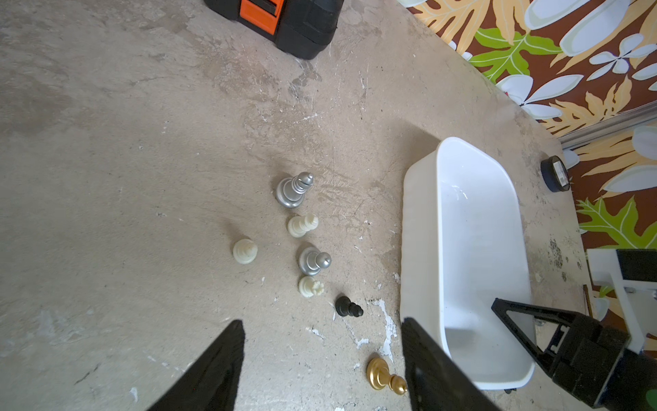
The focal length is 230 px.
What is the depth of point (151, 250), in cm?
17.3
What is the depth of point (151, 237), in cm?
17.4
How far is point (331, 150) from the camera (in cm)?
27.1
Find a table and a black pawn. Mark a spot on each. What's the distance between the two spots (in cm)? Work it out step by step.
Table: pixel (106, 177), depth: about 17.0 cm
Black pawn: pixel (348, 307), depth: about 21.6 cm
Offset in the image plane: about 21.4 cm
Depth offset = 21.6 - 17.0 = 4.6 cm
Total distance = sqrt(offset in the image plane^2 + depth offset^2) = sqrt(21.4^2 + 4.6^2) = 21.9 cm
